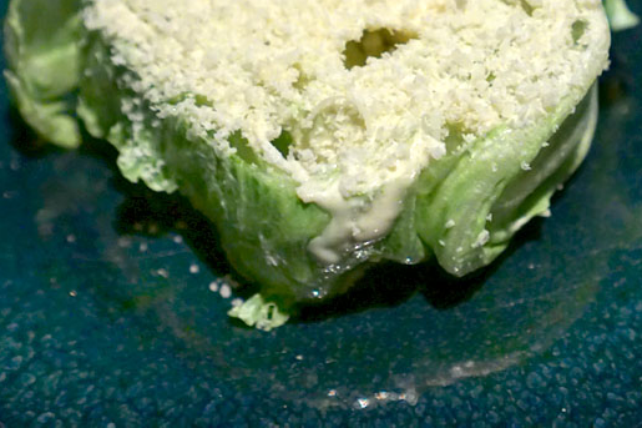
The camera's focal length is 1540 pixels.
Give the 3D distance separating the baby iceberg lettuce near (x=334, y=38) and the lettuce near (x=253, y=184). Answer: Close to 3.5 centimetres.
